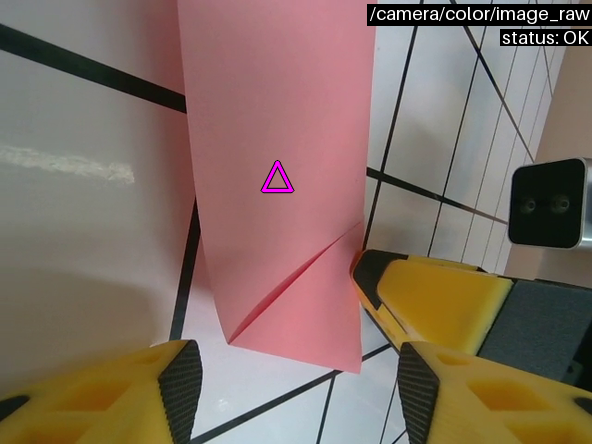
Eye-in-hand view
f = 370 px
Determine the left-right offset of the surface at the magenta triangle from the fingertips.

Left 0.3 inches

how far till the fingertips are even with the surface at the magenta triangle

1.5 inches

